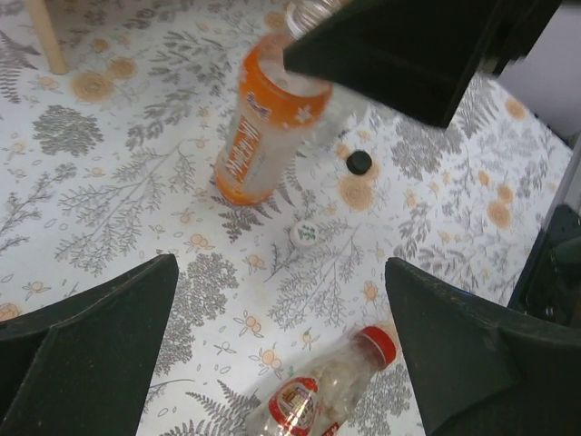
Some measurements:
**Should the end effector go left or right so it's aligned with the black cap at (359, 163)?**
right

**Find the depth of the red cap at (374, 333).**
approx. 33.6 cm

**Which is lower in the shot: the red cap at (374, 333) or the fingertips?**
the red cap at (374, 333)

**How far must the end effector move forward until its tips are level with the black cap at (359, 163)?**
approx. 25.0 cm

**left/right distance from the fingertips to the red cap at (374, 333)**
right 8.7 cm

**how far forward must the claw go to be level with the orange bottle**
approx. 12.0 cm

